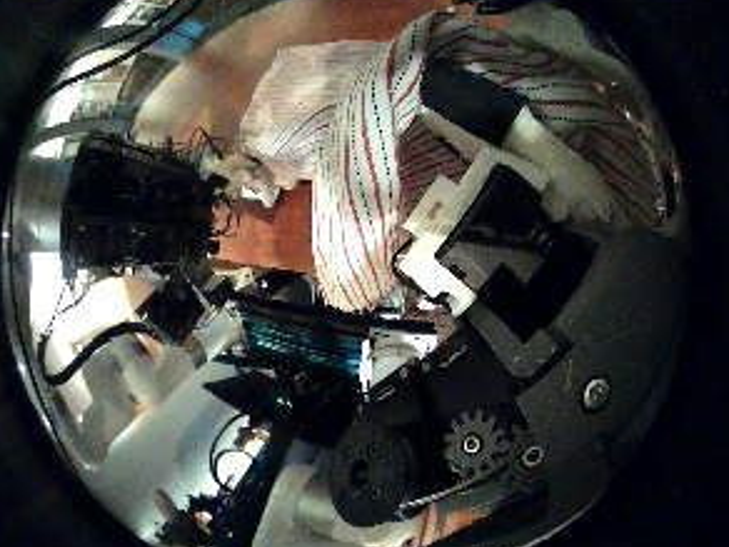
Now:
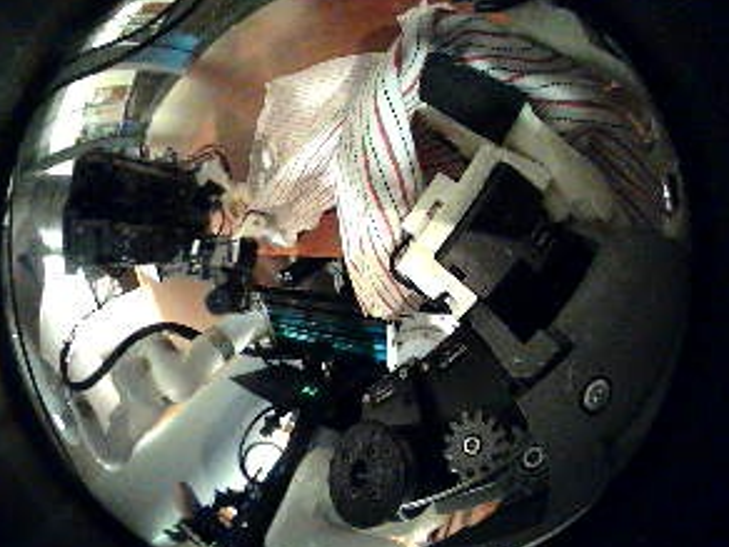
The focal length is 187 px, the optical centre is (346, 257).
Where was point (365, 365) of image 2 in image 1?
[340, 379]
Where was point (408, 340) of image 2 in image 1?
[381, 357]
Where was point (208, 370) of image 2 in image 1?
[180, 375]
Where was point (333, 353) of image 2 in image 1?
[306, 365]
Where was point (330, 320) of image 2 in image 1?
[305, 333]
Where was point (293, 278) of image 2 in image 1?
[269, 287]
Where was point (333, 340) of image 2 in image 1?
[306, 353]
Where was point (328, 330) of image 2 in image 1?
[302, 343]
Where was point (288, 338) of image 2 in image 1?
[262, 348]
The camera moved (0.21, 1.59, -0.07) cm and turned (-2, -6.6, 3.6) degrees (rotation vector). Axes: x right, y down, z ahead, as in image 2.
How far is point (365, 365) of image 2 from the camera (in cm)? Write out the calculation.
Same point in image 1: (340, 379)
Lens distortion: too large to triangulate
Estimated depth ≈ 41.7 cm
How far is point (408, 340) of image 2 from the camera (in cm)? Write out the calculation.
Same point in image 1: (381, 357)
Lens distortion: too large to triangulate
Estimated depth ≈ 32.7 cm
